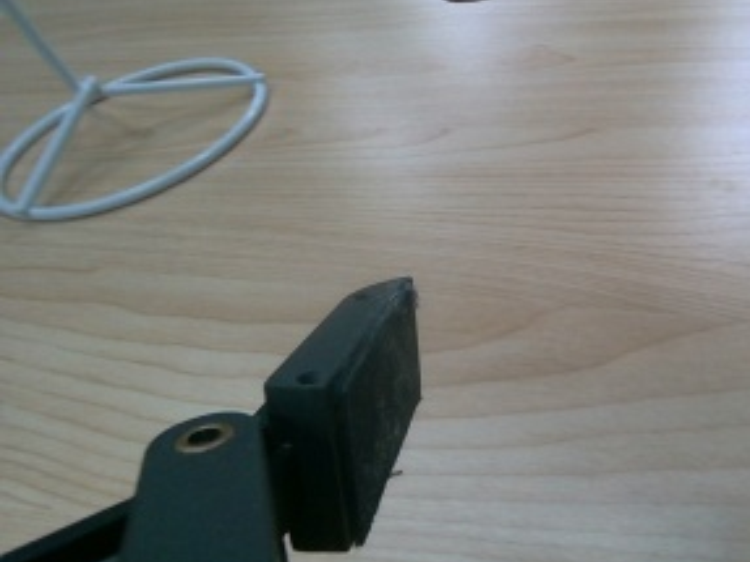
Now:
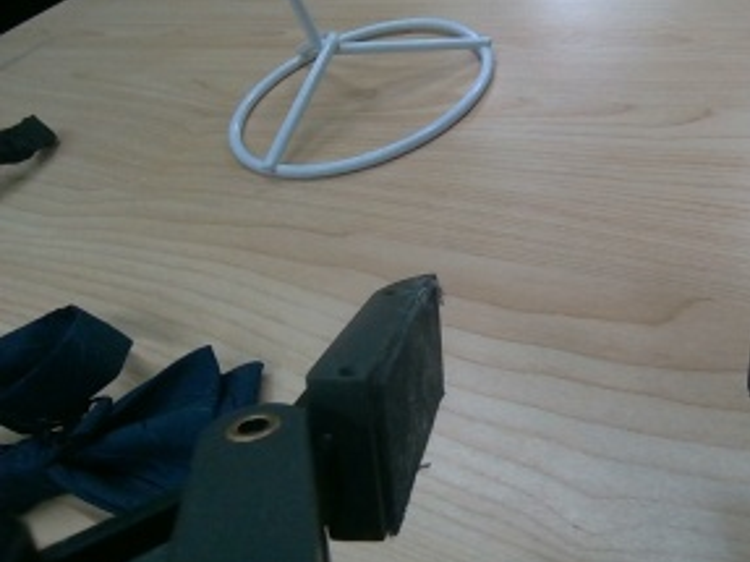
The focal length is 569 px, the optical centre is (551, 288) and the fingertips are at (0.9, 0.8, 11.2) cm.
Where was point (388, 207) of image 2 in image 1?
[140, 241]
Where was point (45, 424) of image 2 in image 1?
out of view
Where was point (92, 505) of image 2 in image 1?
out of view
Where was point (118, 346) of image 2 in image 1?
out of view
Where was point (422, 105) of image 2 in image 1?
[193, 141]
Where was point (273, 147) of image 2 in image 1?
[25, 191]
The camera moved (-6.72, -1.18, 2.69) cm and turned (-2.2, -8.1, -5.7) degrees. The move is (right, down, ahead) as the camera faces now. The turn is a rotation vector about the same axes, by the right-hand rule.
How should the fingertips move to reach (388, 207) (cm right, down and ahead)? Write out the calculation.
Match in image 1: (140, 241)
Lens distortion: small
With the camera's turn undone = (140, 241) rotated by (2.2, 8.1, 5.7) degrees = (257, 190)
Shift in x = 257 - 388 = -131 px
Pixels from centre = 257 - 551 = -294 px
Depth = (focal length × move right - pixels from centre × move ahead) / shift = (569 × (-6.72) - (-294) × 2.69) / (-131) = (-3823.68 - (-790.86)) / (-131) = -3032.82 / (-131) = 23.2 cm
Right of the camera = (x - centre x) × depth / focal length = (388 - 551) × 23.2 / 569 = -6.6 cm
Down from the camera = (y - centre y) × depth / focal length = (207 - 288) × 23.2 / 569 = -3.3 cm
From the fingertips = (right, down, depth) - fingertips = (-6.6, -3.3, 23.2) - (0.9, 0.8, 11.2) = (-7.5, -4.1, 12.0) cm
Between the fingers? no
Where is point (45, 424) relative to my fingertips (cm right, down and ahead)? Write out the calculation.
Match in image 1: out of view, so can't triangulate
Depth by eye ≈ 16.3 cm
Right of the camera = (x - centre x) × depth / focal length = (45 - 551) × 16.3 / 569 = -14.5 cm
Down from the camera = (y - centre y) × depth / focal length = (424 - 288) × 16.3 / 569 = 3.9 cm
From the fingertips = (right, down, depth) - fingertips = (-14.5, 3.9, 16.3) - (0.9, 0.8, 11.2) = (-15.4, 3.1, 5.1) cm
Between the fingers? no
